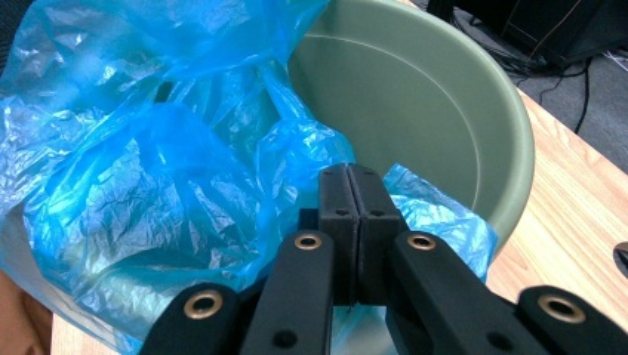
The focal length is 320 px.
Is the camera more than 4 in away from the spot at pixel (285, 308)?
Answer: No
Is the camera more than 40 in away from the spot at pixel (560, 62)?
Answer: Yes
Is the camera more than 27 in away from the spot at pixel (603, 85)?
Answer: Yes
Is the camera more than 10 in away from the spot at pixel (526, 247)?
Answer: Yes
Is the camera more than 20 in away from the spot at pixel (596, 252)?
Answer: No
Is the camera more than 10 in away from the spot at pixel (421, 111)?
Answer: No
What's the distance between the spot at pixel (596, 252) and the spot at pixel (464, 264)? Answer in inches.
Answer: I'd say 13.9 in.
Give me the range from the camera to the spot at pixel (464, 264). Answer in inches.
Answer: Somewhere near 2.5 in.
